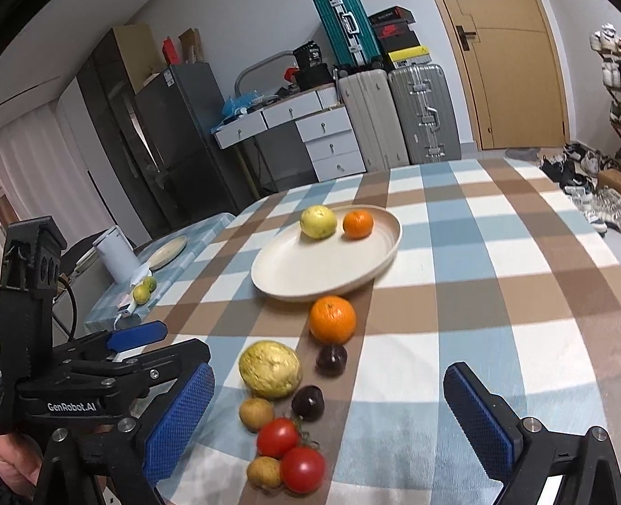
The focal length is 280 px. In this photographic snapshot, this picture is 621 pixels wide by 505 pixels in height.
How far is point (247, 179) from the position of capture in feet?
8.087

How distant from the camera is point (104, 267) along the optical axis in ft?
3.718

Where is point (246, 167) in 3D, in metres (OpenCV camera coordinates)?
(-0.576, -0.774, 2.416)

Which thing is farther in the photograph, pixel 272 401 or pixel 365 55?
pixel 365 55

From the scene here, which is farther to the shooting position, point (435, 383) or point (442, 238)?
point (442, 238)

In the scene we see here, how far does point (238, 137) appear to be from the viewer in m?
2.025

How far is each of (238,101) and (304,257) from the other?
2.213 metres

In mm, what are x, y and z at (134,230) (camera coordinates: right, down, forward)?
(-2178, -341, 2959)

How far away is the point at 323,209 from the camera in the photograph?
16.30 inches

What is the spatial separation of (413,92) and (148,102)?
214.4cm

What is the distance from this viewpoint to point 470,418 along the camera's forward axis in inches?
2.92

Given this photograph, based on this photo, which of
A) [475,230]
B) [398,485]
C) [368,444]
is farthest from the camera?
[475,230]

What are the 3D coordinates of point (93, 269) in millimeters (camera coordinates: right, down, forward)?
(-1087, 41, 1087)

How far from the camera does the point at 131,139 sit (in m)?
2.245

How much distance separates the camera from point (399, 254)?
1.101 ft

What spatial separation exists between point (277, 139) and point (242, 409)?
2496mm

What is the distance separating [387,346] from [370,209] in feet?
0.783

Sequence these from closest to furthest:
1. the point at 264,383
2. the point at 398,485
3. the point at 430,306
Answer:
the point at 398,485 → the point at 264,383 → the point at 430,306

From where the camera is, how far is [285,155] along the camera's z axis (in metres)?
2.455

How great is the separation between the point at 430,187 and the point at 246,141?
2280 millimetres

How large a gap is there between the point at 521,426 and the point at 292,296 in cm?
26.2

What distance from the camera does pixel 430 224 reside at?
371mm
